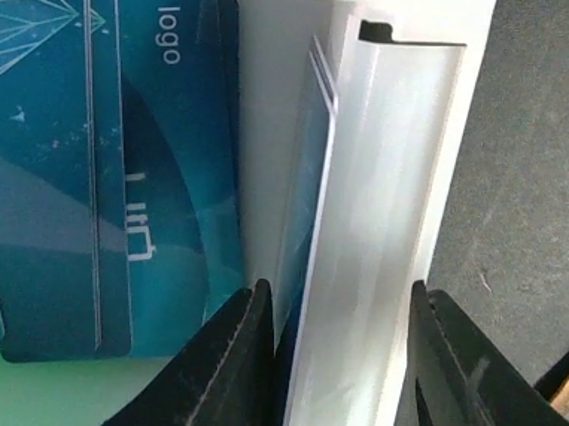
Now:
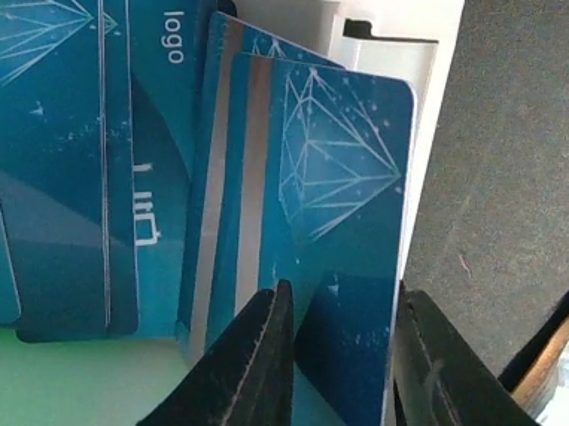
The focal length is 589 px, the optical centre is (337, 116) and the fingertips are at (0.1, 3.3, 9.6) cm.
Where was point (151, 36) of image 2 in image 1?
[144, 34]
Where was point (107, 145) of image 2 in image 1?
[96, 154]
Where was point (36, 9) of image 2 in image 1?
[15, 5]
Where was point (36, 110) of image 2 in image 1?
[17, 116]
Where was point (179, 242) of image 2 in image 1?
[177, 257]
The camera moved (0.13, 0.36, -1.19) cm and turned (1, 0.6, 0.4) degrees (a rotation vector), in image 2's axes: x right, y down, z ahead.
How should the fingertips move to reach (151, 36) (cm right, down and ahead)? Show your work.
In image 1: (144, 34)
Lens distortion: small
Corrected for the turn = (144, 34) rotated by (-1, -0.6, -0.4) degrees = (137, 46)
Parallax in x = 137 - 151 = -14 px
Pixels from centre = 137 - 337 = -200 px
Depth = (focal length × move right - pixels from centre × move ahead) / parallax = (589 × 0.13 - (-200) × (-1.19)) / (-14) = (76.57 - 238) / (-14) = -161.43 / (-14) = 11.5 cm
Right of the camera = (x - centre x) × depth / focal length = (151 - 337) × 11.5 / 589 = -3.6 cm
Down from the camera = (y - centre y) × depth / focal length = (36 - 116) × 11.5 / 589 = -1.6 cm
Offset = (right, down, depth) - fingertips = (-3.6, -1.6, 11.5) - (0.1, 3.3, 9.6) = (-3.7, -4.9, 1.9) cm
Between the fingers? no
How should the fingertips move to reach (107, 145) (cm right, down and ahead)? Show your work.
In image 1: (96, 154)
Lens distortion: small
Corrected for the turn = (96, 154) rotated by (-1, -0.6, -0.4) degrees = (89, 166)
Parallax in y = 166 - 145 = 21 px
Pixels from centre = 166 - 116 = 50 px
Depth = (focal length × move down - pixels from centre × move ahead) / parallax = (589 × 0.36 - 50 × (-1.19)) / 21 = (212.04 - (-59.5)) / 21 = 271.54 / 21 = 12.9 cm
Right of the camera = (x - centre x) × depth / focal length = (107 - 337) × 12.9 / 589 = -5.0 cm
Down from the camera = (y - centre y) × depth / focal length = (145 - 116) × 12.9 / 589 = 0.6 cm
Offset = (right, down, depth) - fingertips = (-5.0, 0.6, 12.9) - (0.1, 3.3, 9.6) = (-5.1, -2.7, 3.3) cm
Between the fingers? no
